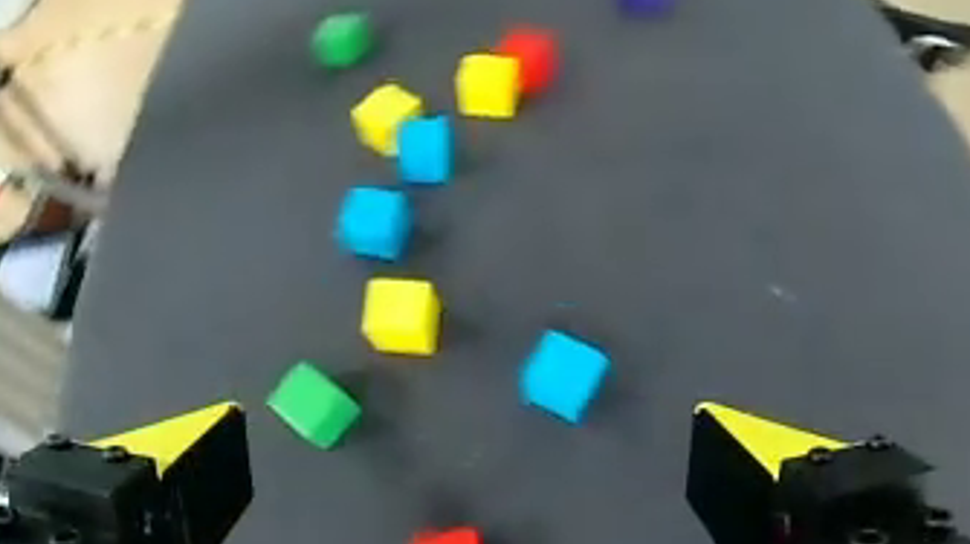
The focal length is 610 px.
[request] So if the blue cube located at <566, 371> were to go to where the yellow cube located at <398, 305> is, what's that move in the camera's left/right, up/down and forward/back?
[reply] Left 8 cm, then up 3 cm, then forward 3 cm.
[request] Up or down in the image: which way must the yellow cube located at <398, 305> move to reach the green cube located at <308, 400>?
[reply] Down.
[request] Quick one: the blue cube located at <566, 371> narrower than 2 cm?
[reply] No.
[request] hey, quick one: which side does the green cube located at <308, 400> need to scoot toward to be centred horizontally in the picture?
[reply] Right.
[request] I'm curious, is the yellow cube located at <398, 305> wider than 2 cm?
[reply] Yes.
